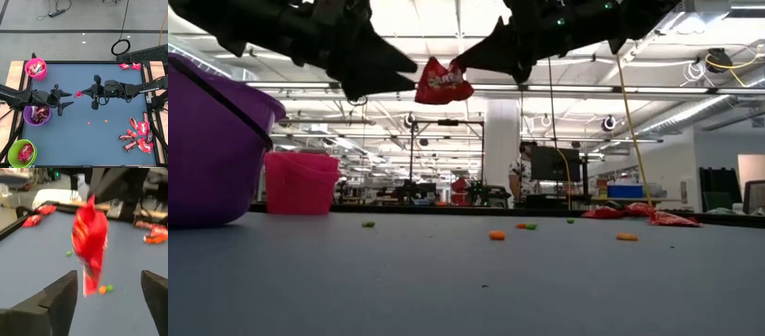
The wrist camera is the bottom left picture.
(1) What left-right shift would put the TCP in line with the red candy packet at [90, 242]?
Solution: left by 0.5 inches
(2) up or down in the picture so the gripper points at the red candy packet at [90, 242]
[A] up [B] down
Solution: [A]
